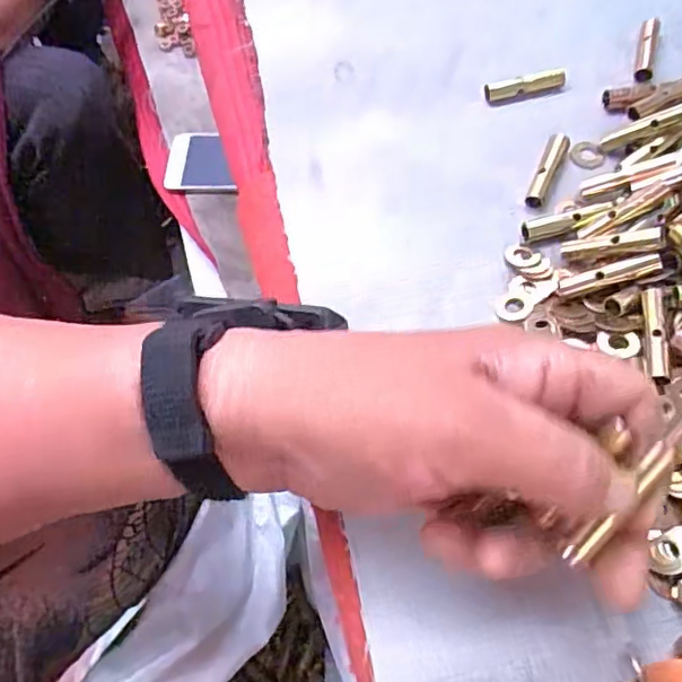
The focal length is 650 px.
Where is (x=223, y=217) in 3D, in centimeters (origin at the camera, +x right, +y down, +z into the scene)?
(-11.1, -11.7, 61.6)

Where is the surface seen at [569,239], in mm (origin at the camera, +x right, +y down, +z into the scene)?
(108, -48, 308)

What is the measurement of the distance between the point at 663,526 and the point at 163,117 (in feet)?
1.962

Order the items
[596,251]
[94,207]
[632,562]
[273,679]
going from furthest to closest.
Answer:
[94,207] > [273,679] > [596,251] > [632,562]

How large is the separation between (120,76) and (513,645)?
0.647m

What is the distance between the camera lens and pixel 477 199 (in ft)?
1.064

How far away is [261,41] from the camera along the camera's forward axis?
372 mm

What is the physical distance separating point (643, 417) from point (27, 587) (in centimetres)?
27.5

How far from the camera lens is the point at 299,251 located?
31.2 cm

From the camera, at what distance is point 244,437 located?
0.201 meters

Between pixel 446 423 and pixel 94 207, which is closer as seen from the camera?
pixel 446 423

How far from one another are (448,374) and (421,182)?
0.168 m

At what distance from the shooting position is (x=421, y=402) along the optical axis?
181 mm

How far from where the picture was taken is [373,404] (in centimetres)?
18.3

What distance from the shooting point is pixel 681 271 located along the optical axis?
0.285 metres

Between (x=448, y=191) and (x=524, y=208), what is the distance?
1.50 inches

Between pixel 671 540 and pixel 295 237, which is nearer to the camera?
pixel 671 540

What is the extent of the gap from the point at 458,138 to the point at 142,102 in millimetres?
443

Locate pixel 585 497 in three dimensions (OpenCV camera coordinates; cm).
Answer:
(6.8, 4.3, 18.1)

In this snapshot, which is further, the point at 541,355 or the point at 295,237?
the point at 295,237

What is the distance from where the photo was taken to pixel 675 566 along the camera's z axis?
240mm

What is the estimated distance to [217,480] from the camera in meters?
0.228

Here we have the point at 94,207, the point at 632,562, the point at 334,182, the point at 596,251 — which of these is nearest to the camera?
the point at 632,562
